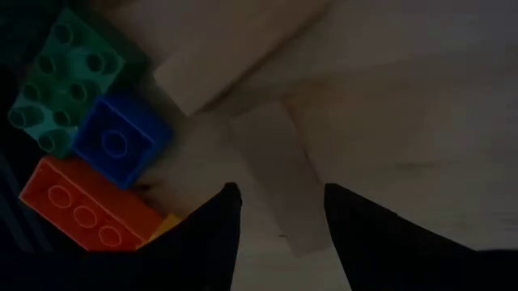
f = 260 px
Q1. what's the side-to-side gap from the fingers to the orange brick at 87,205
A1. left: 3.8 in

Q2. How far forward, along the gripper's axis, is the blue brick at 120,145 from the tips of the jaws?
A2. 0.7 in

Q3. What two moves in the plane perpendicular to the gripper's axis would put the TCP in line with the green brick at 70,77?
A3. left: 3.6 in, then up: 1.8 in

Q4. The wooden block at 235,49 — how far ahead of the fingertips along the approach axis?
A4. 0.7 in

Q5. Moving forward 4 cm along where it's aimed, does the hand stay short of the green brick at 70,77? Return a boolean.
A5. false

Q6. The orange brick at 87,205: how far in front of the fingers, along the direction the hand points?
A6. 0.6 in

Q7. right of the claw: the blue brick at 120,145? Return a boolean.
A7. false

